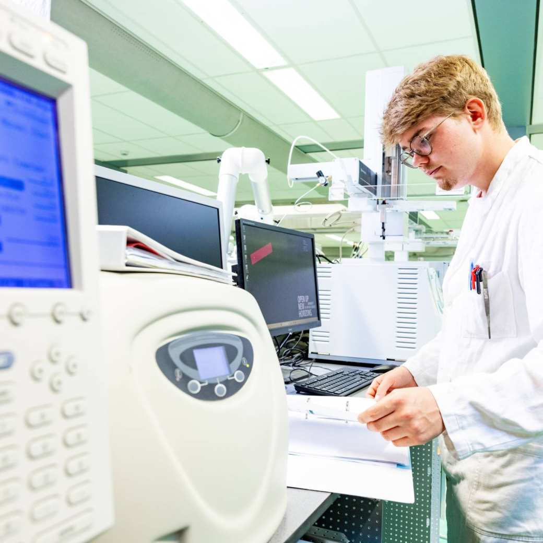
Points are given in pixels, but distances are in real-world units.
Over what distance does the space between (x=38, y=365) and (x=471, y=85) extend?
1049 mm

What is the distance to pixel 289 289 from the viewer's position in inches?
64.2

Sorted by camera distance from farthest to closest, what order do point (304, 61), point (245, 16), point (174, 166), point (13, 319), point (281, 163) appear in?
point (174, 166)
point (281, 163)
point (304, 61)
point (245, 16)
point (13, 319)

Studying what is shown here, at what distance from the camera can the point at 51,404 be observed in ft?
1.02

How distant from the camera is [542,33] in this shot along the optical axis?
122 inches

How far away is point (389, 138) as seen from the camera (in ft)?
3.87

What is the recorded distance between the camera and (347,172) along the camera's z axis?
1724 millimetres

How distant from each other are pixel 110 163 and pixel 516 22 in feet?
17.1

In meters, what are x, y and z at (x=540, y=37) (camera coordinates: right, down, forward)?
(1.76, -1.54, 3.17)

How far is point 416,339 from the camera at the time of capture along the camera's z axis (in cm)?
180

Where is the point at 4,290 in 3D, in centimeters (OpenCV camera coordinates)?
(-17, 1, 30)

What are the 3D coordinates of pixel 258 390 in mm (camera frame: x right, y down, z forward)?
(-15, 141, 569)

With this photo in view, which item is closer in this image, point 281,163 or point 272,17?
point 272,17

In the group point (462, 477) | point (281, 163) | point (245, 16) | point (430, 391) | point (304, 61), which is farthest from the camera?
point (281, 163)

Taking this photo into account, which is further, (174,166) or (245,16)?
(174,166)

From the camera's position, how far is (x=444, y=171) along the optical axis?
43.9 inches

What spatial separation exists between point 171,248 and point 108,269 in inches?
26.9

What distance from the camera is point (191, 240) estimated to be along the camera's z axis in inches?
49.8

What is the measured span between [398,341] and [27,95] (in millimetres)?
1668

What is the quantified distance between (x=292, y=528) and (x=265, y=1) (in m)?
3.02

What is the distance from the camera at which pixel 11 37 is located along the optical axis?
1.02 ft

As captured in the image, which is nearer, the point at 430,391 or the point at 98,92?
the point at 430,391

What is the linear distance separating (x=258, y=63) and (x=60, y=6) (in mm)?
1506
